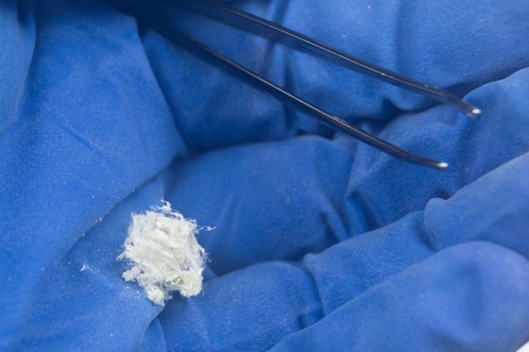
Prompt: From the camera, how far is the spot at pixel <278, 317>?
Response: 16.7 centimeters

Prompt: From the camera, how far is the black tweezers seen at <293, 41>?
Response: 17.6 centimeters

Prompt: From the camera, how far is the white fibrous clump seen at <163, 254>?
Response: 16.6 centimeters

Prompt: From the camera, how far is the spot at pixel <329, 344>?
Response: 15.3 centimeters

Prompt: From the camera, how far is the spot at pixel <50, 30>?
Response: 17.6 centimeters

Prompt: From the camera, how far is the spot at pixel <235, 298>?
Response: 17.1 centimeters

